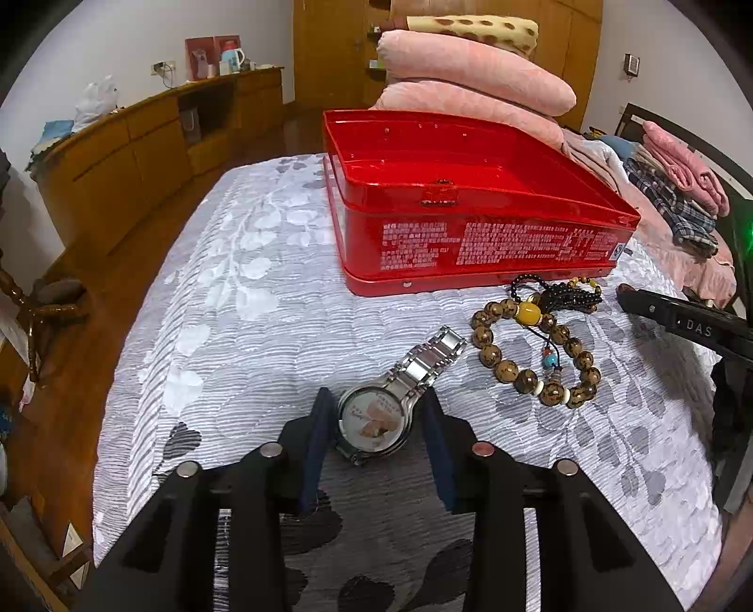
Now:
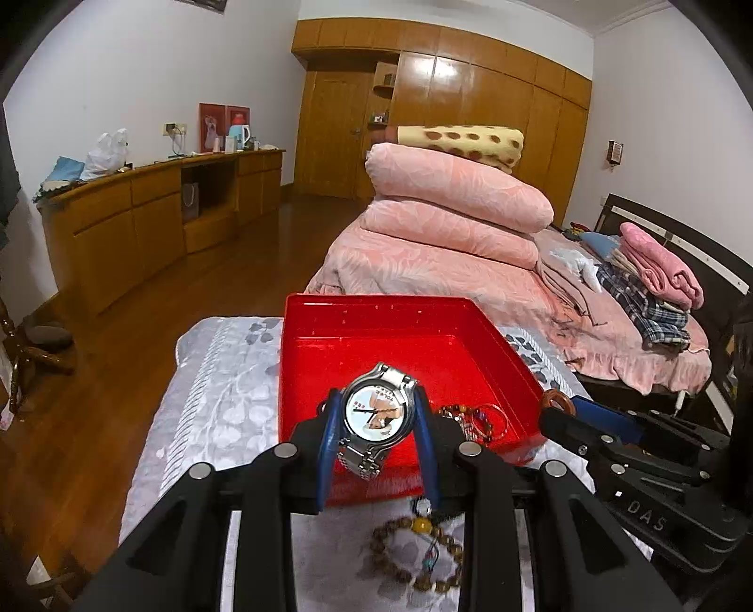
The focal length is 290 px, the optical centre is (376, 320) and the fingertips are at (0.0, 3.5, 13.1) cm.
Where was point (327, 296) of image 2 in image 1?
[366, 113]
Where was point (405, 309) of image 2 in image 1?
[449, 130]
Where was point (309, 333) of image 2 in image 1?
[349, 155]
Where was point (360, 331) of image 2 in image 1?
[404, 153]
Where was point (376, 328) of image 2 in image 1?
[420, 150]
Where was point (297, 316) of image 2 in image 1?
[334, 135]
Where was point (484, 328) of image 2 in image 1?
[540, 153]
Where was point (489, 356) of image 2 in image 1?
[549, 180]
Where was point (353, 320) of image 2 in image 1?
[395, 139]
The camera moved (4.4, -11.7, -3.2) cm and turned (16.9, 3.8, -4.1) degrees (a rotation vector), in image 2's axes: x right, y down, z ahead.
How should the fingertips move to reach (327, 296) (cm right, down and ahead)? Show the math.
Match in image 1: (366, 113)
Lens distortion: too large to triangulate
Depth by eye ≈ 34.5 cm
Right of the camera = (x - centre x) · depth / focal length = (327 - 376) · 34.5 / 290 = -5.8 cm
Down from the camera = (y - centre y) · depth / focal length = (296 - 320) · 34.5 / 290 = -2.9 cm
From the fingertips = (right, down, depth) - fingertips = (-5.8, -2.9, 34.5) - (0.0, 3.5, 13.1) = (-5.8, -6.4, 21.4) cm
Between the fingers? no
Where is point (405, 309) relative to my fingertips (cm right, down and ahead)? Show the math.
Match in image 1: (449, 130)
Lens distortion: too large to triangulate
Depth by eye ≈ 38.2 cm
Right of the camera = (x - centre x) · depth / focal length = (405 - 376) · 38.2 / 290 = 3.8 cm
Down from the camera = (y - centre y) · depth / focal length = (309 - 320) · 38.2 / 290 = -1.4 cm
From the fingertips = (right, down, depth) - fingertips = (3.8, -1.4, 38.2) - (0.0, 3.5, 13.1) = (3.8, -4.9, 25.1) cm
Between the fingers? no
